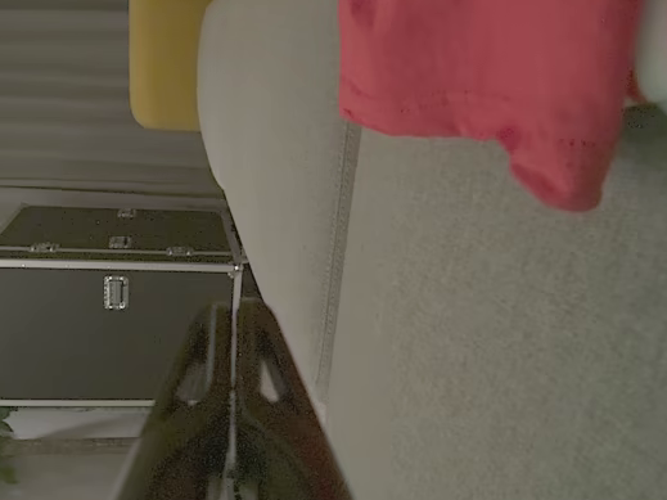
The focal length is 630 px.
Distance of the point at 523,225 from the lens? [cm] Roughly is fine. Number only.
21
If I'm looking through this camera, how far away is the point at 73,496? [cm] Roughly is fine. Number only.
327
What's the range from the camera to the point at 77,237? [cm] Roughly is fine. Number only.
289
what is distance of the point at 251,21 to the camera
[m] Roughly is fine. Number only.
1.04
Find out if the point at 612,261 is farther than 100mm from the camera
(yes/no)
Yes
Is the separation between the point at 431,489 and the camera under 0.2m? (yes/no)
No
